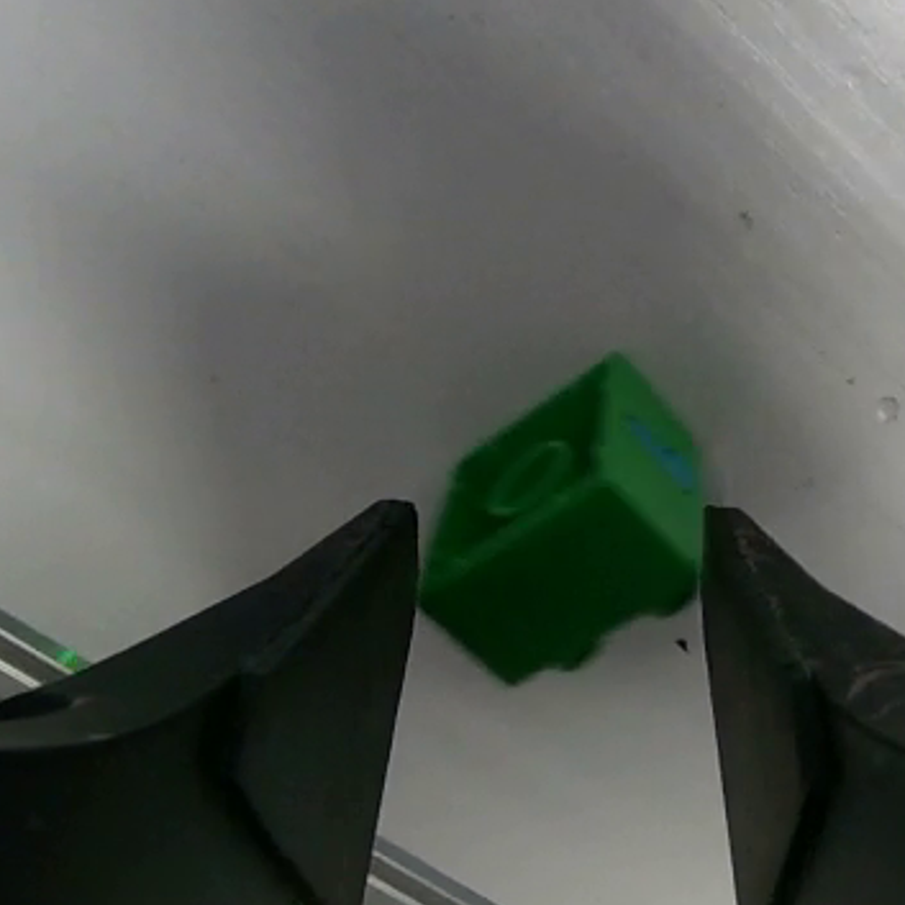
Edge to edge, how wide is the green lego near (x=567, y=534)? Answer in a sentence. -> The real width of the green lego near (x=567, y=534) is roughly 41 millimeters.
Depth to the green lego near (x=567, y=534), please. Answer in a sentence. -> In camera coordinates, the green lego near (x=567, y=534) has a depth of 119 millimeters.
